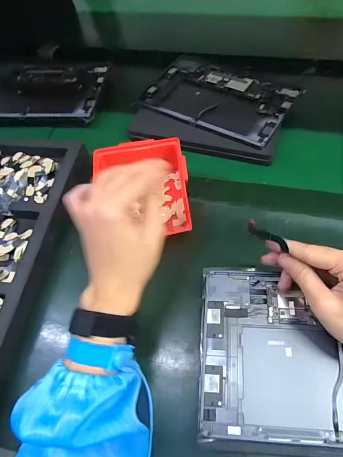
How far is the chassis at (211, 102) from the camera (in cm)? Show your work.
Opposite edges: (152, 84), (283, 120)
Real size ≈ 24.1 cm
Apparent size = √((283 − 152)² + (120 − 84)²) = 136 px
Focal length ≈ 310 px
Depth = focal length × real size / apparent size = 310 × 24.1 / 136 = 54.9 cm
